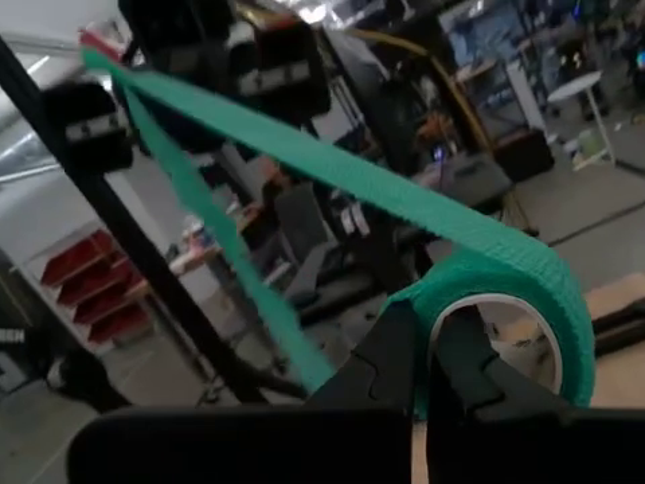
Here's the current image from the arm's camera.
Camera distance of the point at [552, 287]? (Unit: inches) 3.5 in.
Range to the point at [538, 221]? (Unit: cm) 297.8 cm.
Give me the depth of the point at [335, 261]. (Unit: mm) 1327 mm.
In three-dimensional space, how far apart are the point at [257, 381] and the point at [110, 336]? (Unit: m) 4.726 m.
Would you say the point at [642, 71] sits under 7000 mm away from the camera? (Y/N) Y.
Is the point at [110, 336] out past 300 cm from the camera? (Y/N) Y.
